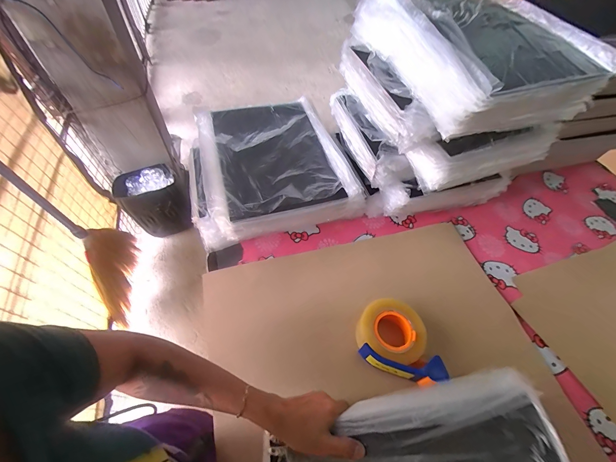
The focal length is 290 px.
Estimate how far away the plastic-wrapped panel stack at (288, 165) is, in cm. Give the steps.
Edges: (194, 221), (361, 183)
True span ≈ 42.6 cm
Apparent span = √((361 - 194)² + (221 - 183)²) = 171 px
Depth = focal length × true span / apparent span = 290 × 42.6 / 171 = 72.2 cm
